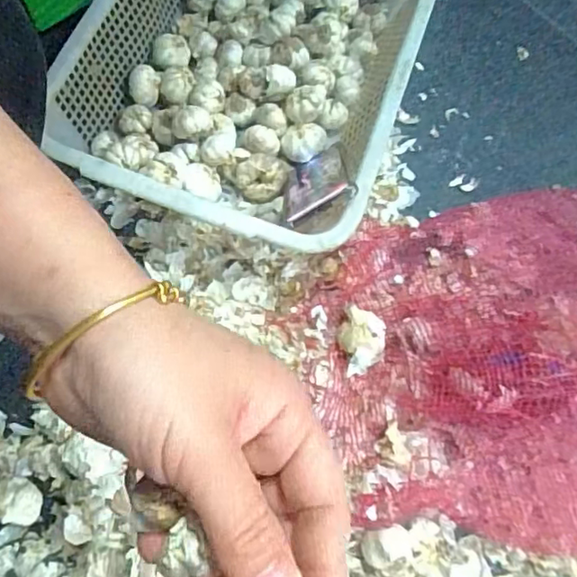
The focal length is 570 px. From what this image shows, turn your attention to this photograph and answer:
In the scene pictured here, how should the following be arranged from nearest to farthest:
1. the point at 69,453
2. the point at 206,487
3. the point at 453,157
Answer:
the point at 206,487 < the point at 69,453 < the point at 453,157

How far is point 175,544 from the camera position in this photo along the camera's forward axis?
204mm

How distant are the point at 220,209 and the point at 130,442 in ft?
1.299

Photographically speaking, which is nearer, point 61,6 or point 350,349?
point 350,349

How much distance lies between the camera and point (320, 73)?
688 millimetres

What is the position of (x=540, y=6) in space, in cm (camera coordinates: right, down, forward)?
(36.7, -41.6, 83.7)

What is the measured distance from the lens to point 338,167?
27.23 inches

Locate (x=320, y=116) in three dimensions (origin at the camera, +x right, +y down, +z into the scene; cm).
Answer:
(3.9, -21.8, 70.3)

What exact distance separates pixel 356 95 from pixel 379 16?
0.151 meters

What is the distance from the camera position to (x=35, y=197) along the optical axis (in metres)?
0.193

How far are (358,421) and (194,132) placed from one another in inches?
14.50

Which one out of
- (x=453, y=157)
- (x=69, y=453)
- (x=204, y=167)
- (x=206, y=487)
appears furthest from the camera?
(x=453, y=157)

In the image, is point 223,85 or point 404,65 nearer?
point 404,65

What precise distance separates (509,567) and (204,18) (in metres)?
0.722

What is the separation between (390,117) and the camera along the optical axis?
0.598m

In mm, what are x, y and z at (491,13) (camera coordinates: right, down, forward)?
(296, -405, 826)

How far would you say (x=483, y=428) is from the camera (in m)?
0.614

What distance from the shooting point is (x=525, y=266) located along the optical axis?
0.701 m

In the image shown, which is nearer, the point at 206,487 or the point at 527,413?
the point at 206,487

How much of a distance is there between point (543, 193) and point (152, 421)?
0.653 metres

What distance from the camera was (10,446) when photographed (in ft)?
1.913

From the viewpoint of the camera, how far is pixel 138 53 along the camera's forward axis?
27.19 inches

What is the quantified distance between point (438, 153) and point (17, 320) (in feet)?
2.142
